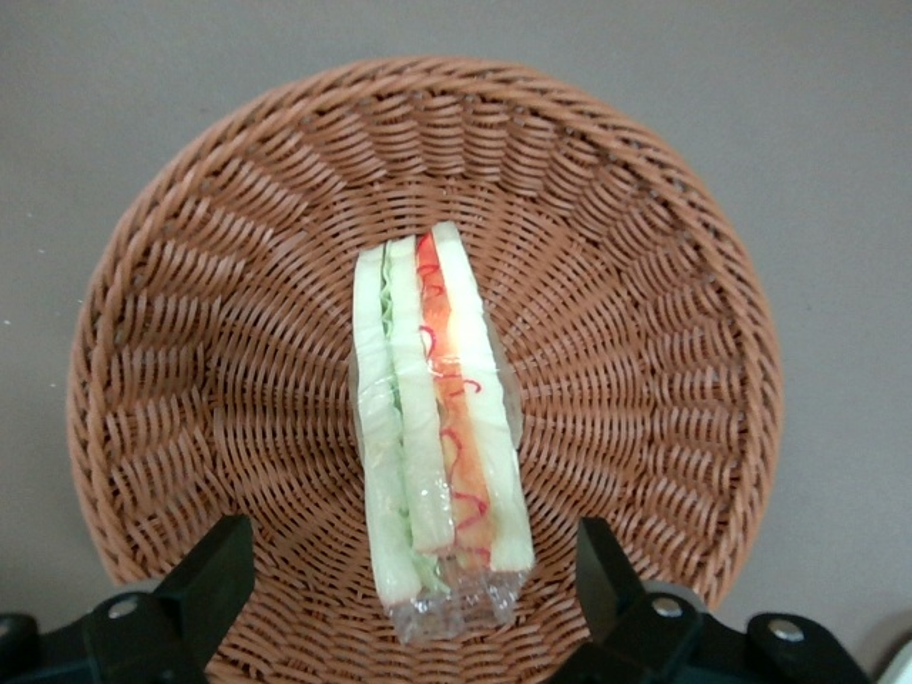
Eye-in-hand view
**Question:** Suppose the basket at (641, 285) gets flicked horizontally so it leaves the picture as soon as possible. Does it go left or right?
**Answer:** Right.

**Question:** Is a left pan the correct fix for the basket at (641, 285) being off-centre?
**Answer:** No.

